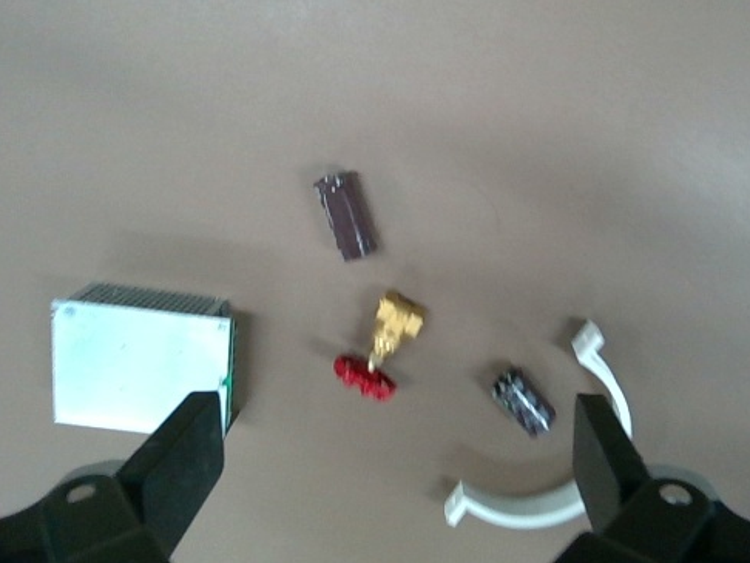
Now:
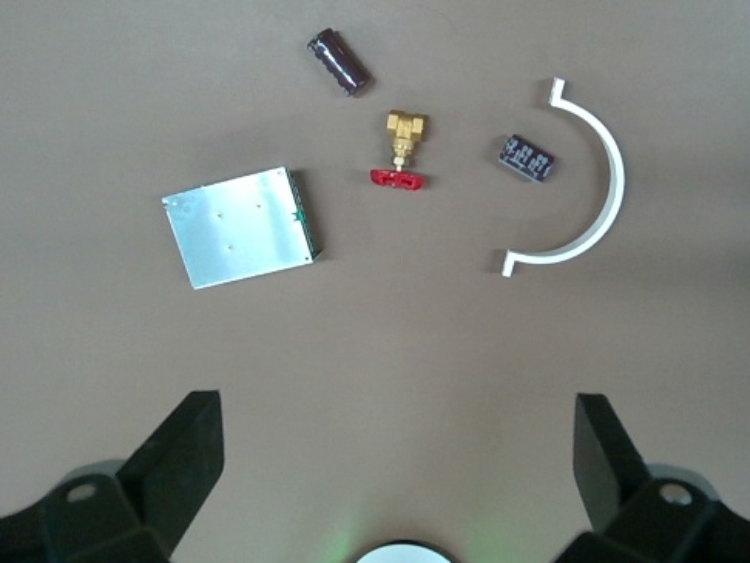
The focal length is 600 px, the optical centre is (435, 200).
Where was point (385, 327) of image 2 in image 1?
[282, 518]
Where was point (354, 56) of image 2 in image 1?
[366, 211]
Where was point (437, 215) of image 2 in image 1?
[394, 418]
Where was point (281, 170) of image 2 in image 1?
[225, 322]
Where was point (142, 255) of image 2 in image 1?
[1, 339]
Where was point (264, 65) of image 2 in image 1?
[250, 176]
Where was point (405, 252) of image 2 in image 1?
[339, 445]
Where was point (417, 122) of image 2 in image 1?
[414, 321]
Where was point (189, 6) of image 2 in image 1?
[178, 67]
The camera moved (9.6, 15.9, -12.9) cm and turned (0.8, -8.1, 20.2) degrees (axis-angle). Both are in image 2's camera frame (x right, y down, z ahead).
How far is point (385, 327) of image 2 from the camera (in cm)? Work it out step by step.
In image 1: (282, 518)
Lens distortion: small
Corrected for the turn = (282, 518) rotated by (-0.8, 8.1, -20.2) degrees = (486, 543)
Shift in y = 543 - 327 = 216 px
Pixels from centre = 543 - 200 = 343 px
Depth = (focal length · move down - pixels from centre · move ahead) / shift = (600 · 15.9 - 343 · (-12.9)) / 216 = (9540 - (-4424.7)) / 216 = 13964.7 / 216 = 64.7 cm
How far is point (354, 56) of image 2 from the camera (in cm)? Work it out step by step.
In image 1: (366, 211)
Lens distortion: small
Corrected for the turn = (366, 211) rotated by (-0.8, 8.1, -20.2) degrees = (459, 227)
Shift in y = 227 - 56 = 171 px
Pixels from centre = 227 - 200 = 27 px
Depth = (focal length · move down - pixels from centre · move ahead) / shift = (600 · 15.9 - 27 · (-12.9)) / 171 = (9540 - (-348.3)) / 171 = 9888.3 / 171 = 57.8 cm
